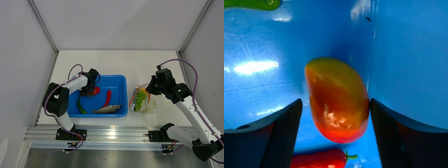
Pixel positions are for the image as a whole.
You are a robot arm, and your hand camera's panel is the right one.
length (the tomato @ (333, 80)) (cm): 8
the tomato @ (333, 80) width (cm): 6
